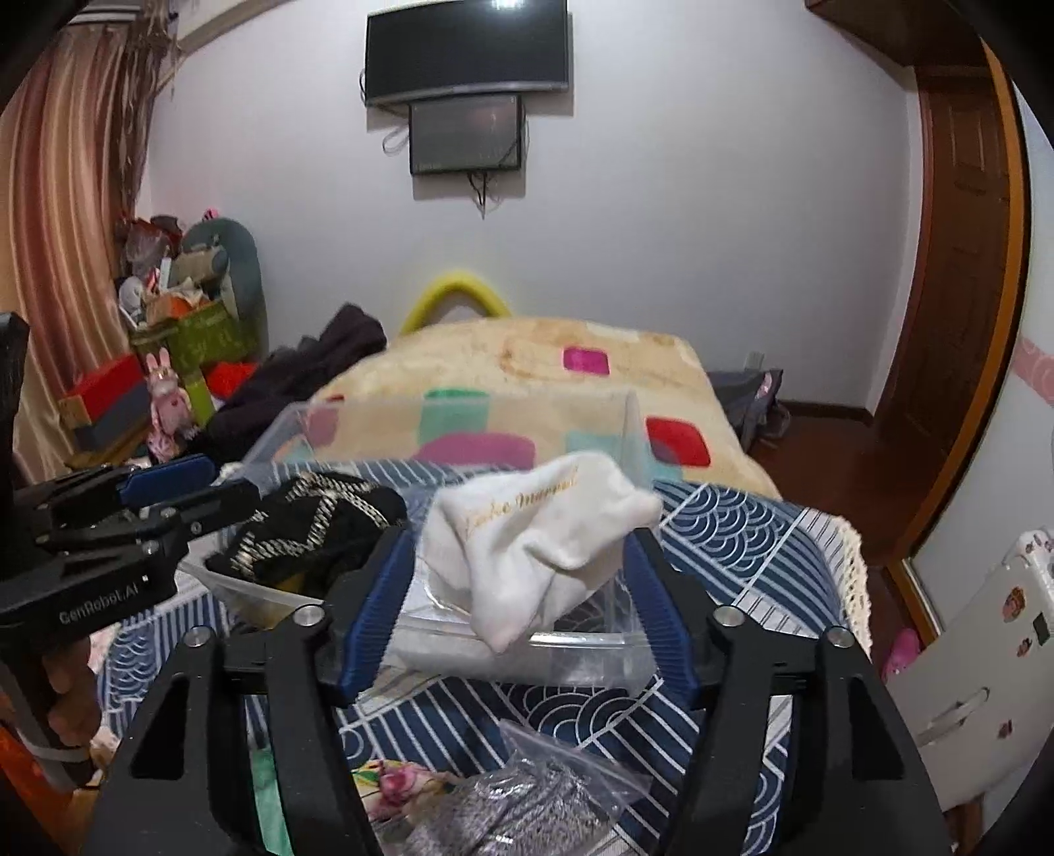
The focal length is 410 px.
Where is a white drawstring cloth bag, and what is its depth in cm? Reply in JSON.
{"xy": [540, 538], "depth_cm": 16.6}
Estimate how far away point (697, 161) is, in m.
1.125
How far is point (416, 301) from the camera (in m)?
1.520
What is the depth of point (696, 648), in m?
0.067
